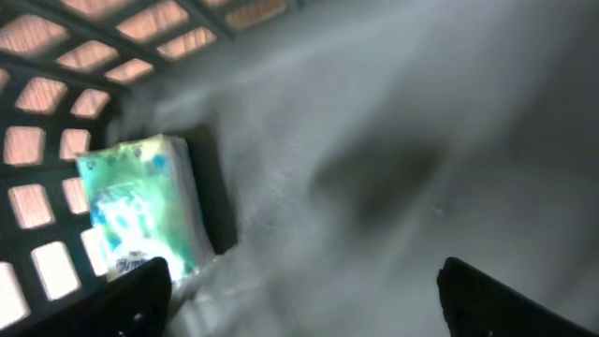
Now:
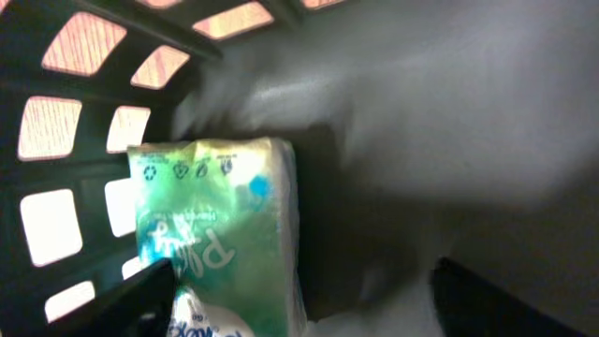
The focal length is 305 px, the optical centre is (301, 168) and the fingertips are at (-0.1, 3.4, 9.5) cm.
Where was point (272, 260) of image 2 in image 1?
[174, 204]
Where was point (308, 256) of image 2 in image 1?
[209, 209]
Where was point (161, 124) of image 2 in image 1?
[98, 139]
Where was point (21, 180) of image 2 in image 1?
[7, 178]
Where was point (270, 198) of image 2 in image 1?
[167, 167]
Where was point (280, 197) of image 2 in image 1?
[173, 166]
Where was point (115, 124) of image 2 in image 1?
[63, 140]
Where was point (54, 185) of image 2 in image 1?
[29, 181]
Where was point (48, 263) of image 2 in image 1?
[29, 227]
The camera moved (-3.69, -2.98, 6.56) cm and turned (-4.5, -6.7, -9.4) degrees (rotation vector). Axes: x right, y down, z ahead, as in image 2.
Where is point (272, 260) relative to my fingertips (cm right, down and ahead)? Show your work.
Match in image 1: (174, 204)
Lens distortion: small
Without the rotation = (174, 204) rotated by (4.5, 6.7, 9.4) degrees = (212, 162)
Disparity in y = 162 - 260 = -98 px
Pixels from centre = 162 - 168 = -6 px
Depth = (focal length * move down - pixels from centre * move ahead) / disparity = (305 * (-2.98) - (-6) * 6.56) / (-98) = (-908.9 - (-39.36)) / (-98) = -869.54 / (-98) = 8.9 cm
Right of the camera = (x - centre x) * depth / focal length = (272 - 301) * 8.9 / 305 = -0.8 cm
Down from the camera = (y - centre y) * depth / focal length = (260 - 168) * 8.9 / 305 = 2.7 cm
From the fingertips = (right, down, depth) - fingertips = (-0.8, 2.7, 8.9) - (-0.1, 3.4, 9.5) = (-0.7, -0.7, -0.6) cm
Between the fingers? yes
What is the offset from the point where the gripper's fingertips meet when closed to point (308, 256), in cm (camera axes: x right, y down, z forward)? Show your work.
Match in image 1: (209, 209)
Lens distortion: small
Without the rotation = (209, 209) rotated by (4.5, 6.7, 9.4) degrees = (244, 172)
Disparity in y = 172 - 256 = -84 px
Pixels from centre = 172 - 168 = 4 px
Depth = (focal length * move down - pixels from centre * move ahead) / disparity = (305 * (-2.98) - 4 * 6.56) / (-84) = (-908.9 - 26.24) / (-84) = -935.14 / (-84) = 11.1 cm
Right of the camera = (x - centre x) * depth / focal length = (308 - 301) * 11.1 / 305 = 0.3 cm
Down from the camera = (y - centre y) * depth / focal length = (256 - 168) * 11.1 / 305 = 3.2 cm
From the fingertips = (right, down, depth) - fingertips = (0.3, 3.2, 11.1) - (-0.1, 3.4, 9.5) = (0.4, -0.2, 1.6) cm
Between the fingers? maybe
